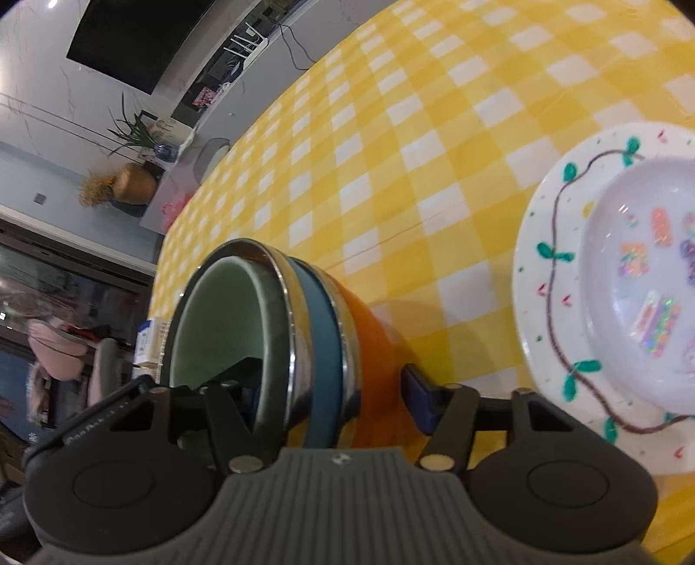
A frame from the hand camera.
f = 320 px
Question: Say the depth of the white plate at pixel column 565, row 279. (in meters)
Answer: ~0.101 m.

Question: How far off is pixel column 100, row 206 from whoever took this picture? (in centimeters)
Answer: ~202.8 cm.

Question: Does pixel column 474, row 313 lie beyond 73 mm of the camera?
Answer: Yes.

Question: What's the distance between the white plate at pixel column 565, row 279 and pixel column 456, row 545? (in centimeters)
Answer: ~10.2 cm.

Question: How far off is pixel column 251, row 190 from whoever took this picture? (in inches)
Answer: ~12.3 in.

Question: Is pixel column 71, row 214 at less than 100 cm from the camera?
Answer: No.

